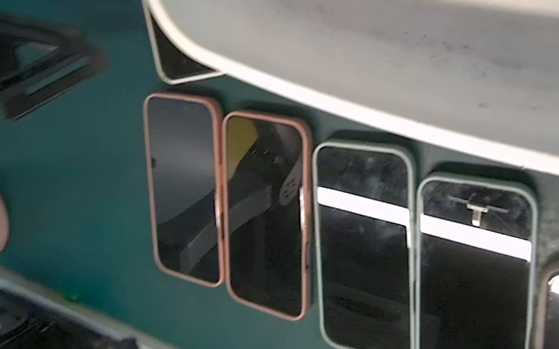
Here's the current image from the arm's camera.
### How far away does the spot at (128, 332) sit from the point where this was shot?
52.3 centimeters

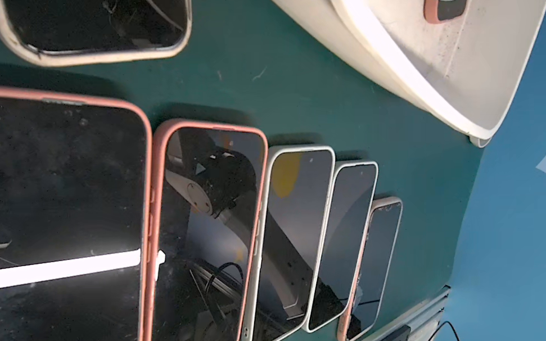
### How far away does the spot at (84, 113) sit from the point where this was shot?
15.4 centimeters

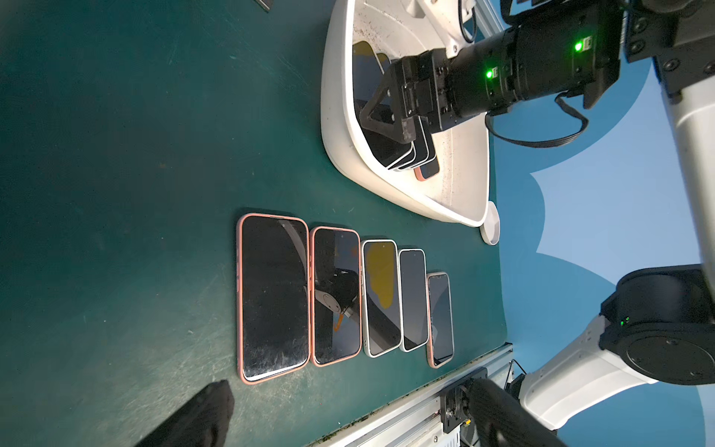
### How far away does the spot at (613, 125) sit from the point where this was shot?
60.3 centimeters

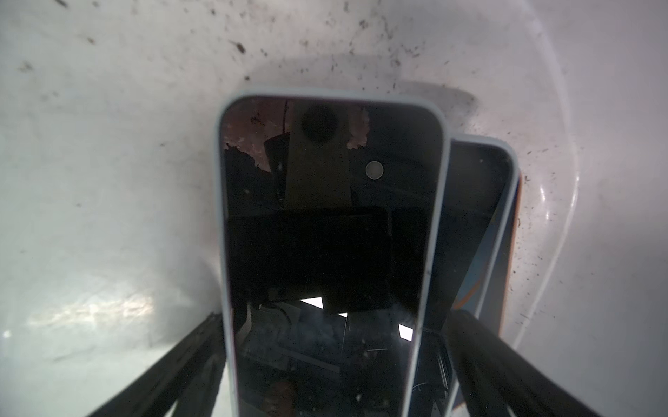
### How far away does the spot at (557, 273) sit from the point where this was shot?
15.1 centimeters

